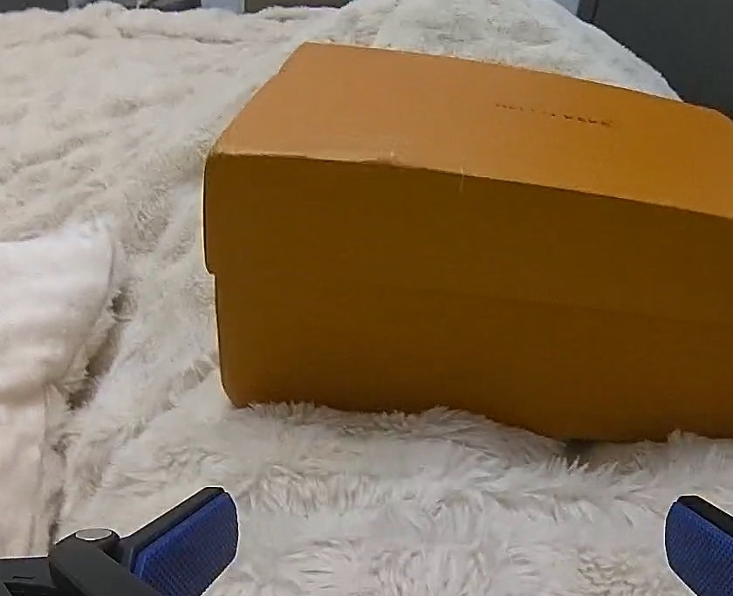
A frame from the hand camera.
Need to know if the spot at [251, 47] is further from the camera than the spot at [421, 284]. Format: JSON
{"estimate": true}
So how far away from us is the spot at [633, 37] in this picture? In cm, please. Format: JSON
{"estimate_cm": 203.6}
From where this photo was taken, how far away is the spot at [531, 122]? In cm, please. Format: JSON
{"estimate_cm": 27.7}
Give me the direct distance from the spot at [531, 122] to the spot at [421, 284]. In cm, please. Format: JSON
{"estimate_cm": 9.9}
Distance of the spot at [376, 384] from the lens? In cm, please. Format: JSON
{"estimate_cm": 26.1}
